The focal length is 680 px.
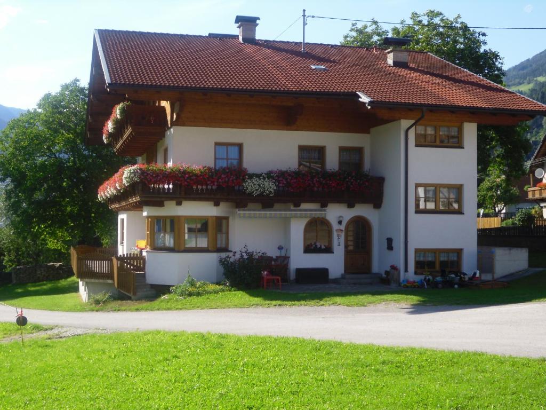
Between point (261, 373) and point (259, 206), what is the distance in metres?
15.0

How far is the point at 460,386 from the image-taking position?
9.21 meters

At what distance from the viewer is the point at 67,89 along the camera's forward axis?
42.2m

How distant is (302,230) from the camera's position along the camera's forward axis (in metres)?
24.9

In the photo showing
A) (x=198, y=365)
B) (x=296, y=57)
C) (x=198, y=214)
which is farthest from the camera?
(x=296, y=57)

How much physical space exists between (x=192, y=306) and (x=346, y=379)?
10873 mm

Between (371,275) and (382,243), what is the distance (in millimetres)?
1265

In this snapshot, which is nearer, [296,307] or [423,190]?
[296,307]

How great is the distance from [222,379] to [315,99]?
51.2 feet

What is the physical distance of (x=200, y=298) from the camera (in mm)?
21469

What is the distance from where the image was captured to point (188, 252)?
23969 millimetres

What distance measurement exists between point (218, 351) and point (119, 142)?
19.0 metres

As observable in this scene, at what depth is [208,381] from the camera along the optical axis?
9695mm

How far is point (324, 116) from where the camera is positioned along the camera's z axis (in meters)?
25.7

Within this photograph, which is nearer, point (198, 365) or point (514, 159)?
point (198, 365)

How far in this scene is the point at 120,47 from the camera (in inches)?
1023

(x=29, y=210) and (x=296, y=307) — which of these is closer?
(x=296, y=307)

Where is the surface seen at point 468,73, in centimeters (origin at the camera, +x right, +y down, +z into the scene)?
(847, -568, 2933)

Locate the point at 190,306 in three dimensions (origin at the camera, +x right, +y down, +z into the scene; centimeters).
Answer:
(-242, 298, 1991)

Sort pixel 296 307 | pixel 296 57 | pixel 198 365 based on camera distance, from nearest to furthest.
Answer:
pixel 198 365 → pixel 296 307 → pixel 296 57

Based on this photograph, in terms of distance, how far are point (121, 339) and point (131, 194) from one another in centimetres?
1201

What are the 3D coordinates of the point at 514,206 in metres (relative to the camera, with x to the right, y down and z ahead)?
(25.56, 0.20, 71.88)

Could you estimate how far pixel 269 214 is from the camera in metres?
24.0
